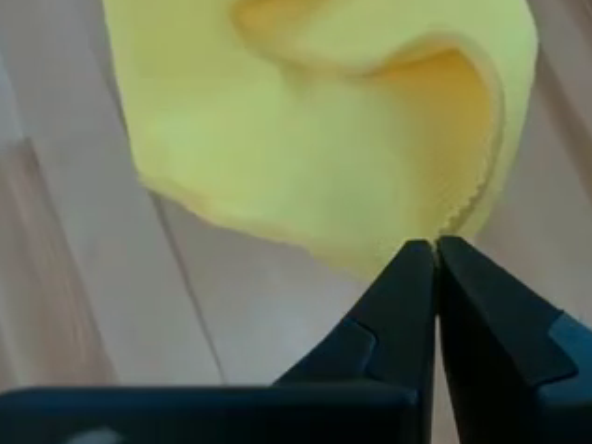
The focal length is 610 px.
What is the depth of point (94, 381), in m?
0.26
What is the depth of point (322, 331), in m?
0.24
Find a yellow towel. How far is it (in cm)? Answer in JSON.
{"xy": [322, 32], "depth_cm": 25.2}
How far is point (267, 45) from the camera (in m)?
0.26
